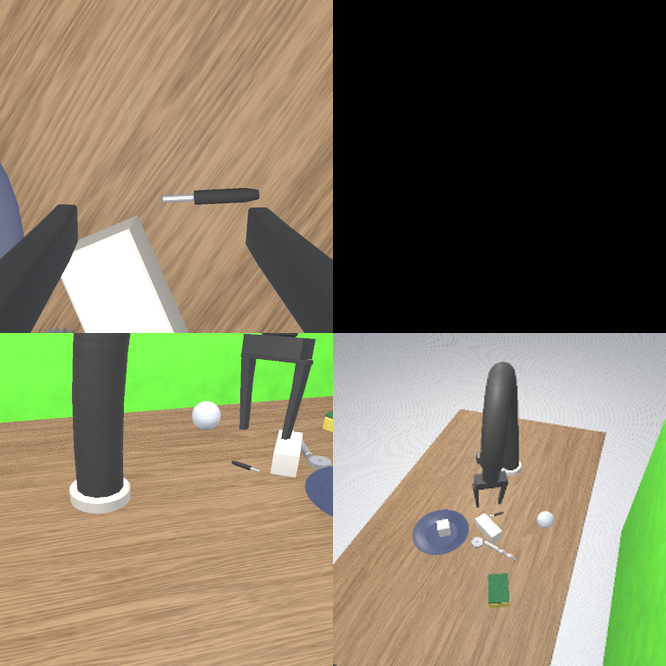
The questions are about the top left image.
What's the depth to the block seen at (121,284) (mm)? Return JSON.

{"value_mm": 194}

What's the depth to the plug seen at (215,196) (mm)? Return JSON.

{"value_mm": 222}

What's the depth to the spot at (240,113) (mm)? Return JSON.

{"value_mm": 227}

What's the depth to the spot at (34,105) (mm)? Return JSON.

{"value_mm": 231}

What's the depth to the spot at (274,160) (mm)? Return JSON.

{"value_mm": 227}

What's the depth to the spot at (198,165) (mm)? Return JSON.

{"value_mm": 229}

